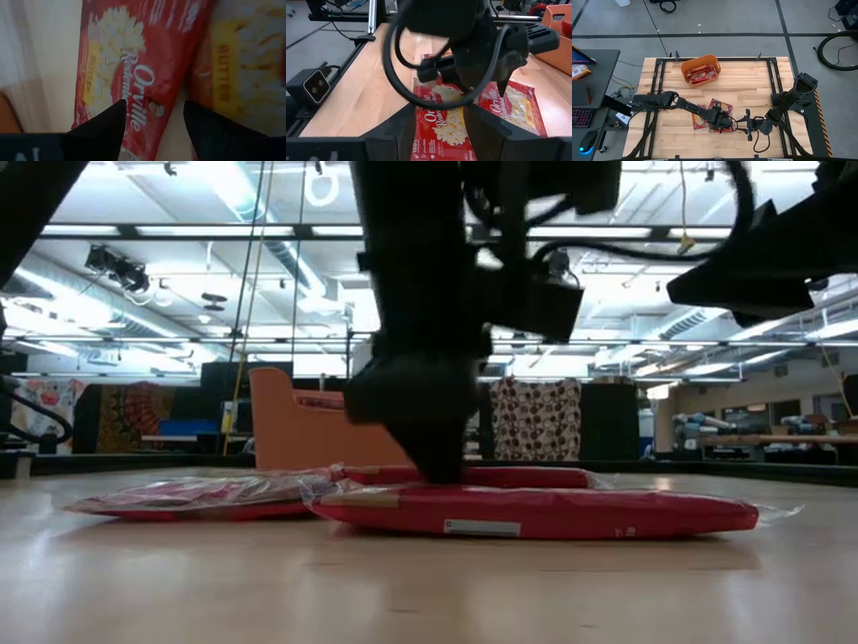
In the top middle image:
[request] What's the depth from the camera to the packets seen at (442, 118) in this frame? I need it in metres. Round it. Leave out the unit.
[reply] 0.22
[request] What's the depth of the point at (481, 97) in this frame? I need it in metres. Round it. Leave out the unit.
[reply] 0.25
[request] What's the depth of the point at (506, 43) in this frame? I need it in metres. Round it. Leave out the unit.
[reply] 0.14
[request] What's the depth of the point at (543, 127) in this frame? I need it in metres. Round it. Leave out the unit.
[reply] 0.22
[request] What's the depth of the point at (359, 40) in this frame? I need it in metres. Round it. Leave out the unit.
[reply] 0.44
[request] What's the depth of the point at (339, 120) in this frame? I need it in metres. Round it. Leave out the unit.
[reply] 0.22
